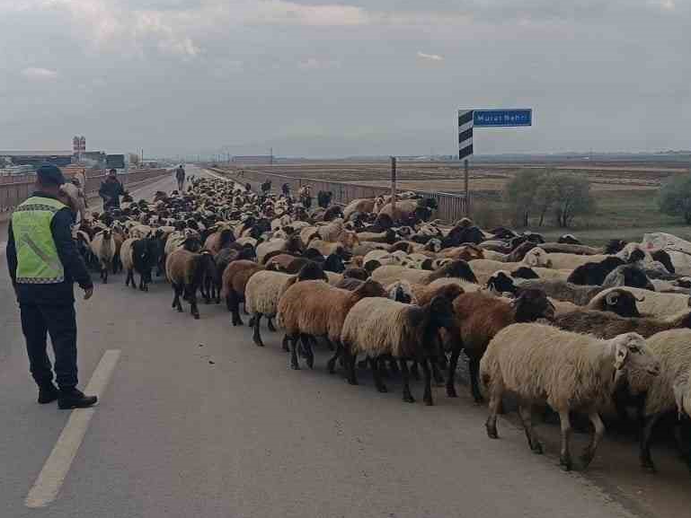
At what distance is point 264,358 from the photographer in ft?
30.8

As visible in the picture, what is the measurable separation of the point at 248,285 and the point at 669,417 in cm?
507

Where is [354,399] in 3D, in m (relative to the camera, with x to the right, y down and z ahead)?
(0.06, 1.20, 7.83)

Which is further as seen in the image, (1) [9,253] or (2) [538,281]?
(2) [538,281]

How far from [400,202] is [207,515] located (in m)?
18.3

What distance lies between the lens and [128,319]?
11.6m

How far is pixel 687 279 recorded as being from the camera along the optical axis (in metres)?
11.0

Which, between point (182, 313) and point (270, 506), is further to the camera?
point (182, 313)

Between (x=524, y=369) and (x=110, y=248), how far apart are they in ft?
37.4

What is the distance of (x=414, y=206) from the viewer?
73.5 ft

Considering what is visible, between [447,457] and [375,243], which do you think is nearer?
[447,457]

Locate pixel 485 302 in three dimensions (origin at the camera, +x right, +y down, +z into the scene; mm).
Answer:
(1196, 377, 8035)

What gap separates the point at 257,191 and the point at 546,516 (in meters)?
36.4

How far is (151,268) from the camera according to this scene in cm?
1537

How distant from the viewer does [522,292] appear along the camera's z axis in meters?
8.56

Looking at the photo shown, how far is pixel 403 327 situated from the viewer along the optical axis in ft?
25.6

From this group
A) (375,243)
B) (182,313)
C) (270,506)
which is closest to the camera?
(270,506)

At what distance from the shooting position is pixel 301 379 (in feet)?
27.8

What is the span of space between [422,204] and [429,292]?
45.2 feet

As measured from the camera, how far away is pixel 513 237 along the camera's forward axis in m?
15.2

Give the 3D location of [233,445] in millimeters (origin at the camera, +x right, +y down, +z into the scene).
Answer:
(-774, 1271, 6136)

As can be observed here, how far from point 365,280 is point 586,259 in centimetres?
403

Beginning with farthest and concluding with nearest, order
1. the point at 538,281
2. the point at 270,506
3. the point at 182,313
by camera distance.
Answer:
the point at 182,313, the point at 538,281, the point at 270,506
